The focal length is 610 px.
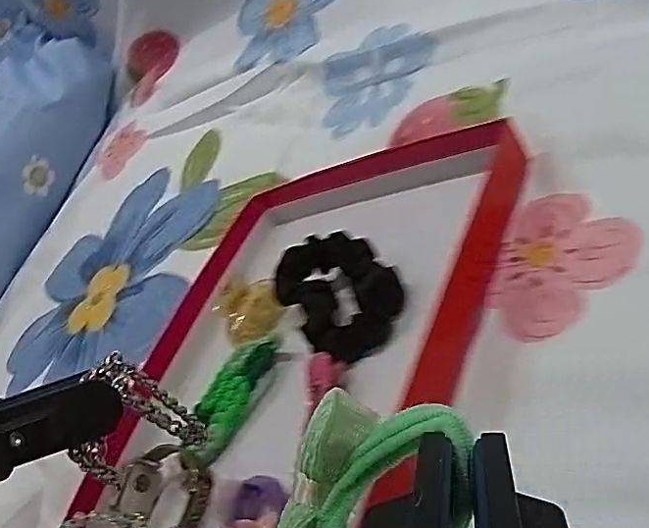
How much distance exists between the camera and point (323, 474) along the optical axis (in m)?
0.135

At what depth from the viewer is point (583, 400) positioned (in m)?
0.196

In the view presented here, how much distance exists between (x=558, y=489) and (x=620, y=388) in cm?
4.3

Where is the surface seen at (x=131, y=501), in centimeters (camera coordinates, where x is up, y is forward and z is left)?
(-12.4, 29.7, 10.9)

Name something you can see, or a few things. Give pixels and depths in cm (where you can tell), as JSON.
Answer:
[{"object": "green bow hair tie", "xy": [360, 470]}, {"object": "tray", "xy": [487, 230], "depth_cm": 26.2}, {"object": "silver chain", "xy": [149, 406]}]

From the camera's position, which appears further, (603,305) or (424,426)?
(603,305)

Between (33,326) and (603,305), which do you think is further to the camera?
(33,326)

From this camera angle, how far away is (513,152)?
29.0 cm

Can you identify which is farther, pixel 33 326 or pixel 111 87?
pixel 111 87

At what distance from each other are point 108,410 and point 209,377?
16.2cm

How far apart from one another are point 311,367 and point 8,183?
604mm

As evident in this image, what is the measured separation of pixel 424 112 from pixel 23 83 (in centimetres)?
63.6

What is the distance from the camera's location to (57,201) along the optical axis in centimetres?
73.0

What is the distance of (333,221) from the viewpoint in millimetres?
389

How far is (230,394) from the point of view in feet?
1.009

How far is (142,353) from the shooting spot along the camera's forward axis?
0.421m

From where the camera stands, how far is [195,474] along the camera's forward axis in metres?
0.283

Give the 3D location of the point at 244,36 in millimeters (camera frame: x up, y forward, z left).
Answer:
(236, 601, 91)
